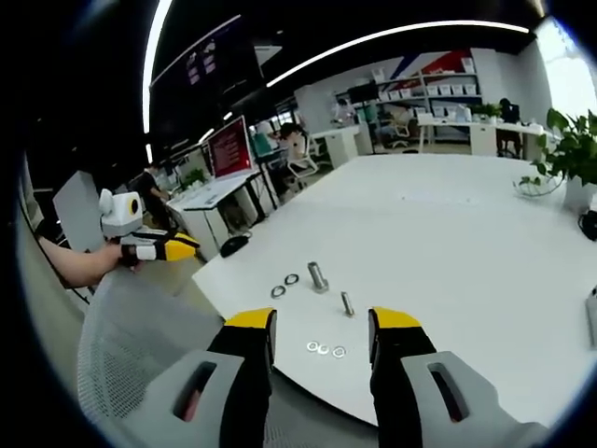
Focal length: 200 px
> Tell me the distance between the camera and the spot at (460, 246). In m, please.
0.35 m
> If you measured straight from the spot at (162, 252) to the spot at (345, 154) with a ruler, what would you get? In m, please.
3.57 m
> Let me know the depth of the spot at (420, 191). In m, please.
0.61 m
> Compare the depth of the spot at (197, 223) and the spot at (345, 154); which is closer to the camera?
the spot at (197, 223)
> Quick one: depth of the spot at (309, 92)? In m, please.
5.38 m
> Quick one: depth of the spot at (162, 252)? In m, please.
0.22 m
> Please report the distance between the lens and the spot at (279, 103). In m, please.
5.59 m
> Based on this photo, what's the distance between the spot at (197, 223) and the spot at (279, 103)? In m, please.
5.39 m
